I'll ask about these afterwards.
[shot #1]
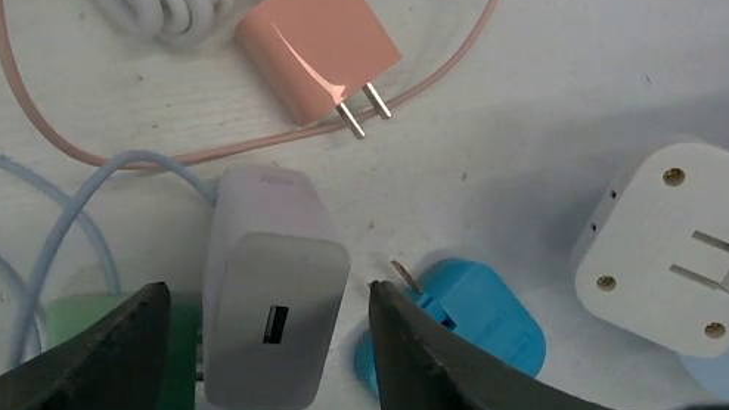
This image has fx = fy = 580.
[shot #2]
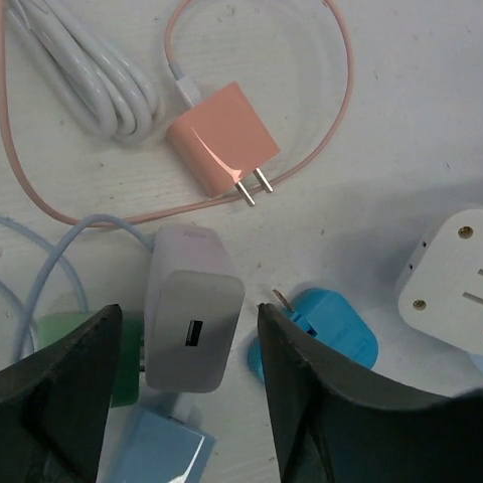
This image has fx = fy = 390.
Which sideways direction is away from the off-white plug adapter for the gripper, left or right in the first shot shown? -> left
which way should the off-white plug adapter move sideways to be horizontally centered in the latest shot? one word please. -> left
